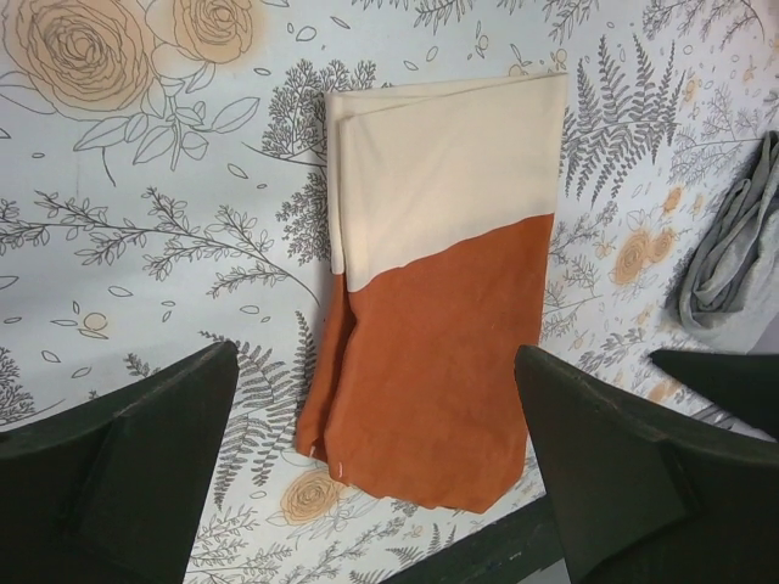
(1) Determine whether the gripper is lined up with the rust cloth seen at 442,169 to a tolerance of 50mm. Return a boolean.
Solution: true
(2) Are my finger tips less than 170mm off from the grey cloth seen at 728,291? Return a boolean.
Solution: false
